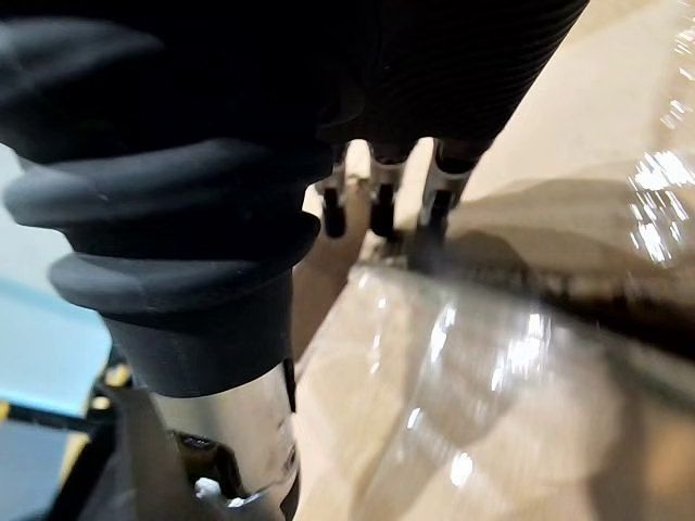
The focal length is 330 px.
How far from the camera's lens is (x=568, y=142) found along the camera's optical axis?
5.74 inches

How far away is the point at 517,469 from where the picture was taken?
0.119 metres

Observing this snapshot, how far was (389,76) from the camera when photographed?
2.82 inches

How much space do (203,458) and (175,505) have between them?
0.044 ft

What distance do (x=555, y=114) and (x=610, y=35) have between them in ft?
0.136

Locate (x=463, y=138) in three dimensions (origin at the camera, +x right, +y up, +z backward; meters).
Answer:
(0.036, 0.040, -0.096)

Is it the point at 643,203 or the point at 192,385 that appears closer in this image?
the point at 192,385

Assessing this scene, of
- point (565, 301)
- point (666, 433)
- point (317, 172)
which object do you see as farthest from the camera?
point (565, 301)

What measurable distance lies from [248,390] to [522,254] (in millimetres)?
129

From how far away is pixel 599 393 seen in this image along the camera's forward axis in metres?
0.108

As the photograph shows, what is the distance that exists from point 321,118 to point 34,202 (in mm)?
47

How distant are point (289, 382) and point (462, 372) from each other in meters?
0.093

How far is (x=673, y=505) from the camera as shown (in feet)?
0.278

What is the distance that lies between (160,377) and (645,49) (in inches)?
8.33

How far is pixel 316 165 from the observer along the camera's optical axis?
0.200ft

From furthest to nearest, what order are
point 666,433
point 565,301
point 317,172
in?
point 565,301 > point 666,433 > point 317,172

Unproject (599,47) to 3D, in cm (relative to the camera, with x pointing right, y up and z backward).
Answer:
(12.2, 10.6, -15.1)

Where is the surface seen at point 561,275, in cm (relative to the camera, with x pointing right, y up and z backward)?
(8.8, 0.0, -13.0)

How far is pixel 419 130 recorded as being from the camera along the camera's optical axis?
0.298 ft

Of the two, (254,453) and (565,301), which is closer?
(254,453)

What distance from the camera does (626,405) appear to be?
0.101 metres

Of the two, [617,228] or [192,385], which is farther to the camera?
[617,228]

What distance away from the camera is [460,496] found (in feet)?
0.432
